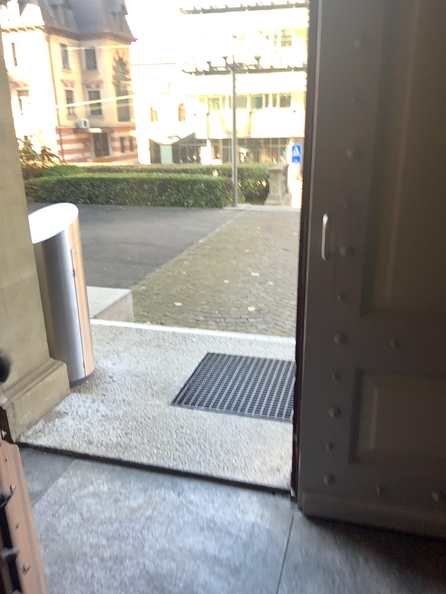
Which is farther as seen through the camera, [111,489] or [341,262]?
[111,489]

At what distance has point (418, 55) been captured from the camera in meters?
1.38

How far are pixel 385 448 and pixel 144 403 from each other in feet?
4.81

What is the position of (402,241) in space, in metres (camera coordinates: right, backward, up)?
(0.56, -1.54, 0.15)

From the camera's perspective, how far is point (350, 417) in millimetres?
1760

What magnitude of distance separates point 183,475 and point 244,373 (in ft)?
3.43

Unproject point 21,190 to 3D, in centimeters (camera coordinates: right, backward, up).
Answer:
(-98, -241, 49)

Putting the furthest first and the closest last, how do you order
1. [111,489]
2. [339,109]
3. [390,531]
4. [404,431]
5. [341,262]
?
1. [111,489]
2. [390,531]
3. [404,431]
4. [341,262]
5. [339,109]

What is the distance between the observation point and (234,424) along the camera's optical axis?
257 centimetres

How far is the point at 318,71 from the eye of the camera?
1.52m

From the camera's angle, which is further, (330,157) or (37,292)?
(37,292)

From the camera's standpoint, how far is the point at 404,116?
4.69ft

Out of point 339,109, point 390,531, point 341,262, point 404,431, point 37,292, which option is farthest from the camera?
point 37,292

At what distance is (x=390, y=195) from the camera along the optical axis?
1507 millimetres

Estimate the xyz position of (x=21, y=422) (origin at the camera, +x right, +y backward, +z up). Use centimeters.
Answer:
(-99, -243, -65)

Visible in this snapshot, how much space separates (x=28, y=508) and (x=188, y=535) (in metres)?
0.98

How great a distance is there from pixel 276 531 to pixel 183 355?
5.70 feet

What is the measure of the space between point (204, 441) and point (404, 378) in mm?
1137

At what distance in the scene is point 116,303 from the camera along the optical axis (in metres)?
4.47

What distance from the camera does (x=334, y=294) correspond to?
1644 millimetres

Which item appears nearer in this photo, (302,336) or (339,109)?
(339,109)

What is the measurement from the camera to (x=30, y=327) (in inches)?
100

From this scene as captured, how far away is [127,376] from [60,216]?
43.3 inches
